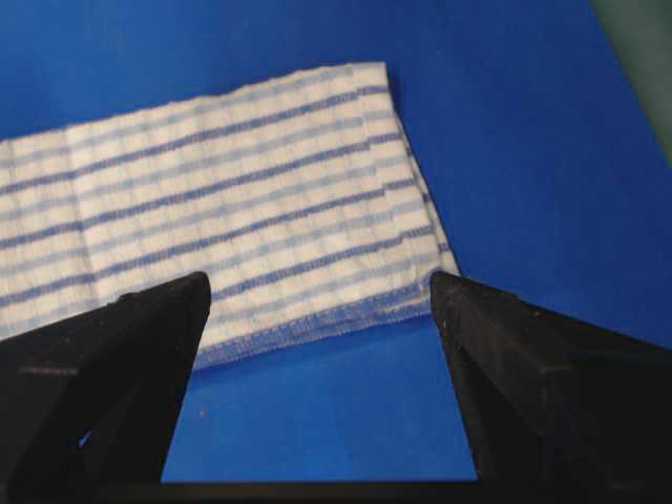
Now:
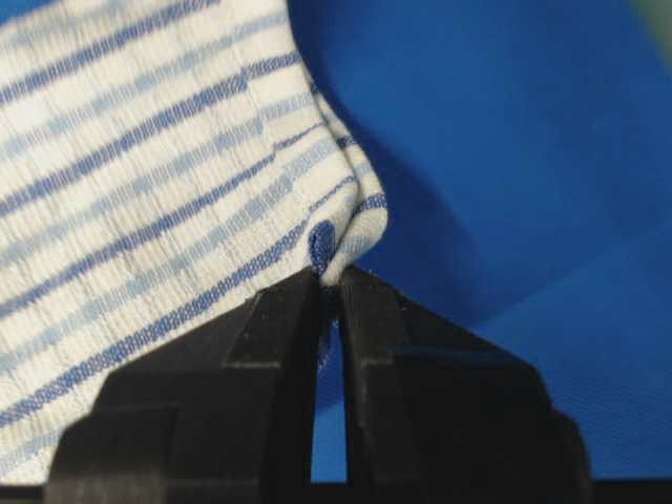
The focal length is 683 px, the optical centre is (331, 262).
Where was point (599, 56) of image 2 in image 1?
[629, 165]
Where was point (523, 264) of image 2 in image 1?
[559, 277]
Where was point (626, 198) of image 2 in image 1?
[631, 253]
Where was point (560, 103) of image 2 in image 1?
[599, 188]
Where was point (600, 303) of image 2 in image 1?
[603, 311]
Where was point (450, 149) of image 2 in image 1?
[525, 202]
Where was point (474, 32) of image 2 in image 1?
[552, 136]
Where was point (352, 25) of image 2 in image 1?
[477, 119]
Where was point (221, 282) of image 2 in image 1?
[380, 244]
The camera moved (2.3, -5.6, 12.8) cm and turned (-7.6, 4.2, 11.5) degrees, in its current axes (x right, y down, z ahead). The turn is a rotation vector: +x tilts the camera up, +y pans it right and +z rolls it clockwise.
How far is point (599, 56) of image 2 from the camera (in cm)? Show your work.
Same point in image 1: (629, 165)
Lens distortion: small
Corrected for the turn = (629, 165) rotated by (7.6, -4.2, -11.5) degrees = (546, 21)
Disparity in x = 546 - 599 = -53 px
Pixels from centre = 546 - 331 = 215 px
Depth = (focal length × move right - pixels from centre × move ahead) / disparity = (683 × 2.3 - 215 × 12.8) / (-53) = (1570.9 - 2752) / (-53) = -1181.1 / (-53) = 22.3 cm
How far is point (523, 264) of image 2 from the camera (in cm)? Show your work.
Same point in image 1: (559, 277)
Lens distortion: small
Corrected for the turn = (559, 277) rotated by (7.6, -4.2, -11.5) degrees = (496, 147)
Disparity in y = 147 - 264 = -117 px
Pixels from centre = 147 - 262 = -115 px
Depth = (focal length × move down - pixels from centre × move ahead) / disparity = (683 × (-5.6) - (-115) × 12.8) / (-117) = (-3824.8 - (-1472)) / (-117) = -2352.8 / (-117) = 20.1 cm
